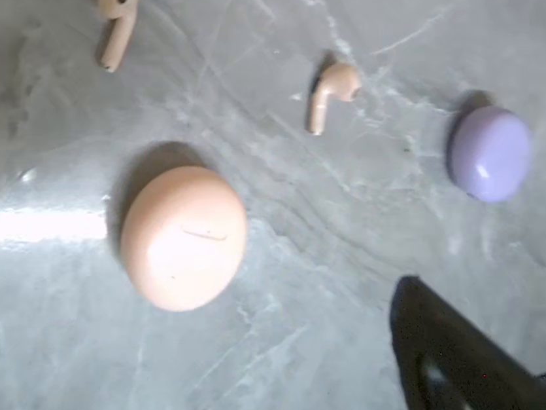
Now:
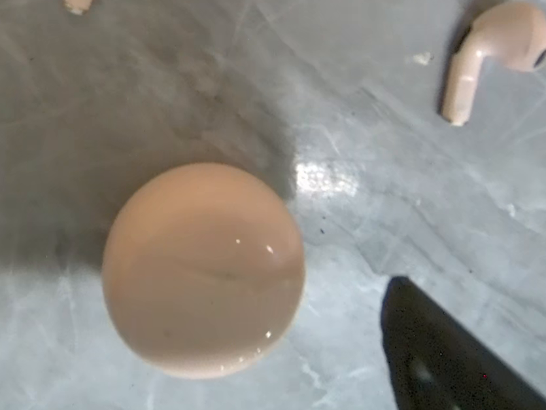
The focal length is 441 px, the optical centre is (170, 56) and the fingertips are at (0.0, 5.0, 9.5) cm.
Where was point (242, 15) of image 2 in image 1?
[202, 72]
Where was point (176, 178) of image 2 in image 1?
[170, 176]
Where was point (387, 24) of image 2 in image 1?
[279, 76]
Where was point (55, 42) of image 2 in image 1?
[90, 91]
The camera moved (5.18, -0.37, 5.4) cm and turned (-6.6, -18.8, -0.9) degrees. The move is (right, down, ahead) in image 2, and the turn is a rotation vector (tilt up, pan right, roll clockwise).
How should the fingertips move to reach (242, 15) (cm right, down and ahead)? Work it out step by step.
Same point in image 1: (202, 72)
Lens distortion: small
Without the rotation = (202, 72) rotated by (6.6, 18.8, 0.9) degrees = (357, 22)
Disparity in x = 357 − 242 = 115 px
Pixels from centre = 357 − 170 = 187 px
Depth = (focal length × move right − pixels from centre × move ahead) / disparity = (441 × 5.18 − 187 × 5.4) / 115 = (2284.38 − 1009.8) / 115 = 1274.58 / 115 = 11.1 cm
Right of the camera = (x − centre x) × depth / focal length = (242 − 170) × 11.1 / 441 = 1.8 cm
Down from the camera = (y − centre y) × depth / focal length = (15 − 56) × 11.1 / 441 = -1.0 cm
From the fingertips = (right, down, depth) − fingertips = (1.8, -1.0, 11.1) − (0.0, 5.0, 9.5) = (1.8, -6.0, 1.6) cm
Is that point where the fingertips would close? no
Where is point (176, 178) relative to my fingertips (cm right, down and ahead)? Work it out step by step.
Same point in image 1: (170, 176)
Lens distortion: small
Without the rotation = (170, 176) rotated by (6.6, 18.8, 0.9) degrees = (317, 129)
Disparity in x = 317 − 176 = 141 px
Pixels from centre = 317 − 170 = 147 px
Depth = (focal length × move right − pixels from centre × move ahead) / disparity = (441 × 5.18 − 147 × 5.4) / 141 = (2284.38 − 793.8) / 141 = 1490.58 / 141 = 10.6 cm
Right of the camera ≈ 0.1 cm
Down from the camera ≈ 2.7 cm
From the fingertips = (right, down, depth) − fingertips = (0.1, 2.7, 10.6) − (0.0, 5.0, 9.5) = (0.1, -2.3, 1.1) cm
Is that point where the fingertips would close? no
